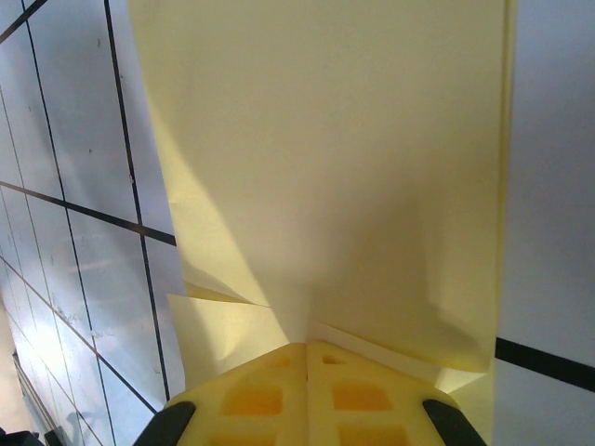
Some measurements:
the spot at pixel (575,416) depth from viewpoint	56 mm
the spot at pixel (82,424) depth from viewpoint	330 mm
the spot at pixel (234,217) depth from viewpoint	104 mm
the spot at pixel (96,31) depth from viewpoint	139 mm
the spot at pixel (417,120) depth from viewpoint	63 mm
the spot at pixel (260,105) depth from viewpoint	88 mm
